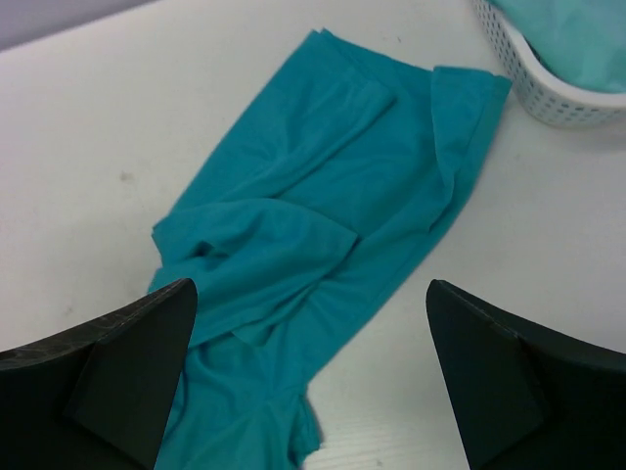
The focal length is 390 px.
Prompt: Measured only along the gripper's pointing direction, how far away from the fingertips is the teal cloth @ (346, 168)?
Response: Something like 237 millimetres.

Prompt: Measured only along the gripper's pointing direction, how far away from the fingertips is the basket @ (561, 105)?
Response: Something like 219 millimetres.

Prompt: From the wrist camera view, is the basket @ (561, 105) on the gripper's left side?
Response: No.

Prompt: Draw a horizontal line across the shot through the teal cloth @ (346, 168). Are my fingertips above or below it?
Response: The fingertips appear below the teal cloth @ (346, 168) in the shot.

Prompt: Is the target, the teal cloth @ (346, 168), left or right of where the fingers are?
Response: Confirmed: right.

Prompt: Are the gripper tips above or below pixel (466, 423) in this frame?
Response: The gripper tips appear above pixel (466, 423) in the frame.

